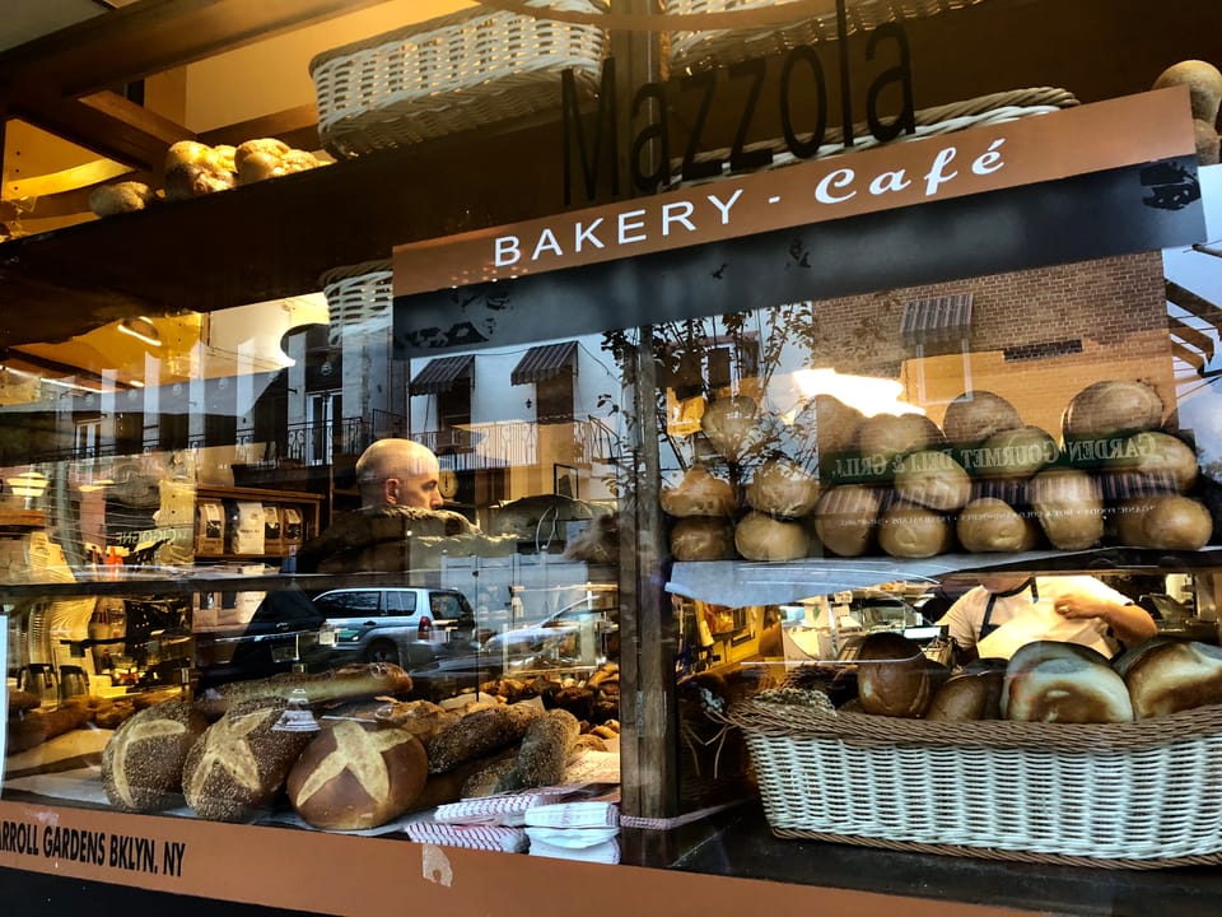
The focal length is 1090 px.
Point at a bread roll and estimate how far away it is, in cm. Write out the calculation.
Location: (357, 774)
Endpoints: (289, 794), (427, 755)
Size in the image = √((427 - 289)² + (794 - 755)²) = 143 px
Real size ≈ 24.7 cm
Distance from the camera = focal length × real size / size in the image = 1090 × 24.7 / 143 = 188.3 cm
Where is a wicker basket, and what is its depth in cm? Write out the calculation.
Location: (358, 294)
Endpoints: (329, 334), (390, 264)
Size in the image = √((390 - 329)² + (334 - 264)²) = 93 px
Real size ≈ 19.0 cm
Distance from the camera = focal length × real size / size in the image = 1090 × 19.0 / 93 = 222.7 cm
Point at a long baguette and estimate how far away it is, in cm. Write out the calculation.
Location: (309, 685)
Endpoints: (195, 703), (409, 675)
Size in the image = √((409 - 195)² + (703 - 675)²) = 216 px
Real size ≈ 43.4 cm
Distance from the camera = focal length × real size / size in the image = 1090 × 43.4 / 216 = 219.0 cm
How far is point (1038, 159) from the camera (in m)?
1.563
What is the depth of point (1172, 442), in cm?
157.9
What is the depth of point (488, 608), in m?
2.356
